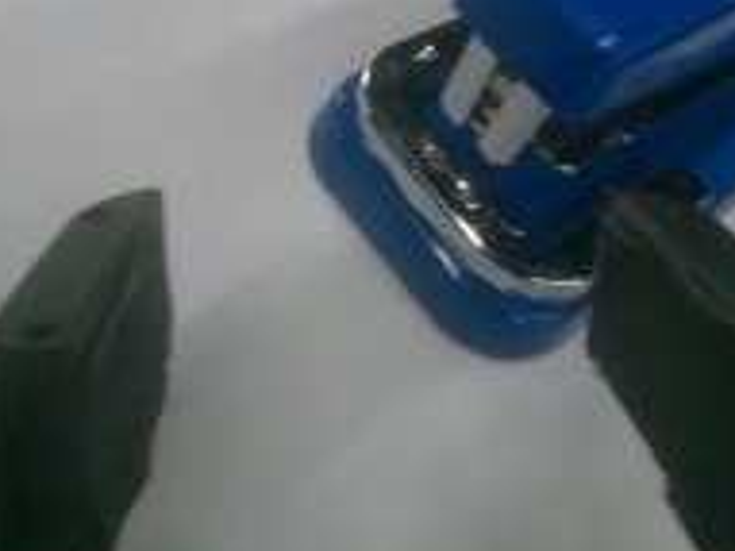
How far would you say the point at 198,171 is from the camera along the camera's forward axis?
0.138m

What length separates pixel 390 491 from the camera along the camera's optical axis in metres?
0.123

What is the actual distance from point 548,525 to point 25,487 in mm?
83

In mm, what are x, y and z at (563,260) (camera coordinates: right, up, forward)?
(30, 3, 133)

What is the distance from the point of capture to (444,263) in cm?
13.3

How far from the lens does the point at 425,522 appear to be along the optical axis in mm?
122

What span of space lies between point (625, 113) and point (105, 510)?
102 millimetres

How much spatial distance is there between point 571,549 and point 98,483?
8.0 cm

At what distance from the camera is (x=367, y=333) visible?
13.4cm

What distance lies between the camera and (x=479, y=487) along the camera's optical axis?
0.418 feet

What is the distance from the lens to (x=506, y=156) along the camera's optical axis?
121 mm

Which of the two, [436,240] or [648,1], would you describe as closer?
[648,1]

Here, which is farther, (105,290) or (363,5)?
(363,5)

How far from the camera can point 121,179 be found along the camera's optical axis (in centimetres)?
13.3

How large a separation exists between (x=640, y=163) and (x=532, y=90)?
0.141 ft

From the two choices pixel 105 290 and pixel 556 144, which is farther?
pixel 556 144

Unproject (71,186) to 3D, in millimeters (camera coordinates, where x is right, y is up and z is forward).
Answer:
(-47, 14, 130)

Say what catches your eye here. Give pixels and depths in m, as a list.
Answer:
- stapler (617,86): 0.107 m
